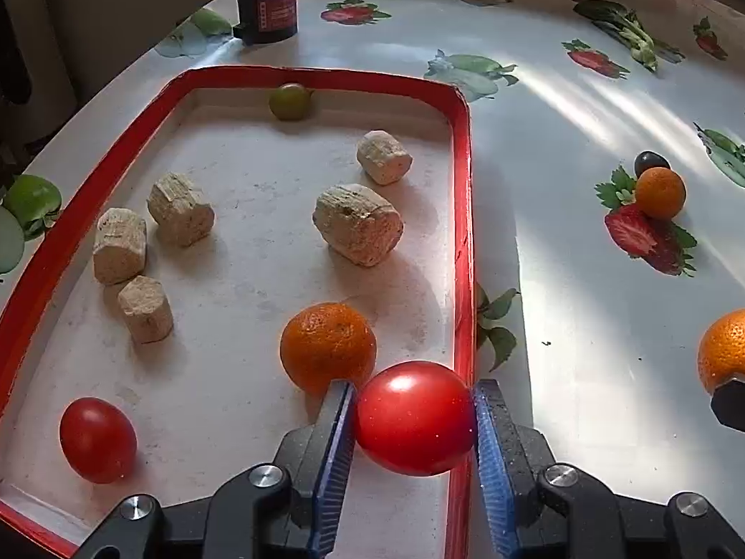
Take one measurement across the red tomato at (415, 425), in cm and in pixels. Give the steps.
Physical size ≈ 3.0 cm
Edges: (415, 360), (415, 476)
Apparent size = 476 − 360 = 116 px
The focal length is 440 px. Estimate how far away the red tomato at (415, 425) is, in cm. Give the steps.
Distance = focal length × physical size ÷ apparent size = 440 × 3.0 ÷ 116 = 11.4 cm
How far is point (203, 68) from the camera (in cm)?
26.9
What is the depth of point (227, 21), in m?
0.37
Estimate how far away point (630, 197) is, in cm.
27.7
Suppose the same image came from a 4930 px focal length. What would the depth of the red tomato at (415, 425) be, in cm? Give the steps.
Distance = focal length × physical size ÷ apparent size = 4930 × 3.0 ÷ 116 = 127.5 cm
